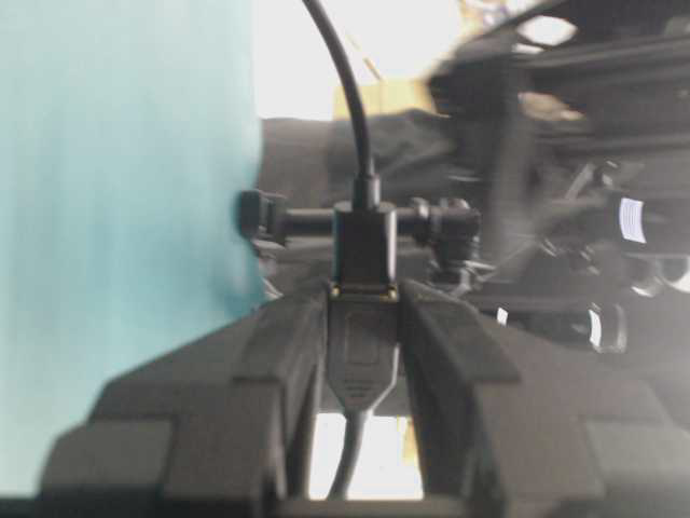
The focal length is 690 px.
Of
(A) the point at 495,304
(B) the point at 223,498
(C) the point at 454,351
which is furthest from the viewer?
(A) the point at 495,304

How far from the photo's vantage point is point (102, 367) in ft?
1.188

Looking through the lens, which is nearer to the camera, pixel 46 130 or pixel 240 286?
pixel 46 130

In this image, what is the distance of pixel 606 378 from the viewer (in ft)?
0.275

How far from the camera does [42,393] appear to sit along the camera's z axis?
0.318 meters

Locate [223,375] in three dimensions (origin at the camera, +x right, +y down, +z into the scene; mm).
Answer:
(-14, 15, 85)

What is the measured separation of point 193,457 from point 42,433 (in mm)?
285

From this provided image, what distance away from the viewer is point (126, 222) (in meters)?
0.382

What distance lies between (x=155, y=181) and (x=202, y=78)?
0.095 metres

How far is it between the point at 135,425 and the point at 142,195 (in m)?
0.341

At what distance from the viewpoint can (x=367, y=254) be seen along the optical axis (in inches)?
6.17

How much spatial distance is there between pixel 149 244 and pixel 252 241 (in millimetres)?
143

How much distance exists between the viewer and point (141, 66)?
15.50 inches

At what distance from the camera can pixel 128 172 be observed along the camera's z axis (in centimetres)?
38.4

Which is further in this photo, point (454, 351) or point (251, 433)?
point (454, 351)

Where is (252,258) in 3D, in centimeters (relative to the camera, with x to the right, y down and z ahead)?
(-6.5, 0.3, 55.5)

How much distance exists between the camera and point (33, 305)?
311 millimetres

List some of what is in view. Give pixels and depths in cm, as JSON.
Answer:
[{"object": "USB", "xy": [364, 290], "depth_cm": 15.6}]
